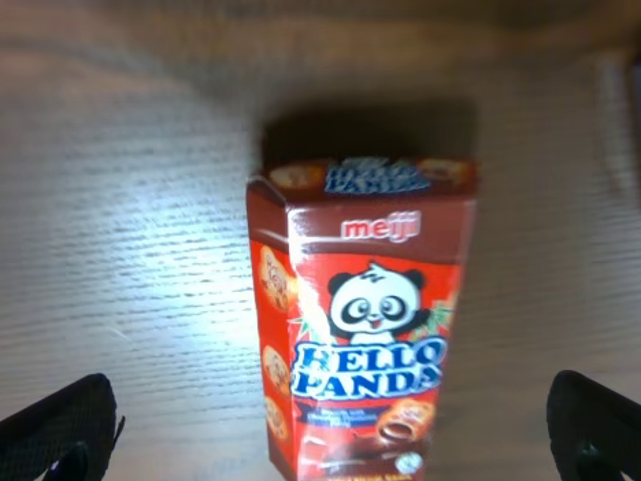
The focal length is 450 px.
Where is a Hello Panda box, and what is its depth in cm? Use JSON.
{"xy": [360, 219], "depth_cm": 13.4}
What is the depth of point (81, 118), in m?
0.15
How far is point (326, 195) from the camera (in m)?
0.13
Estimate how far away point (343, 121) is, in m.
0.16
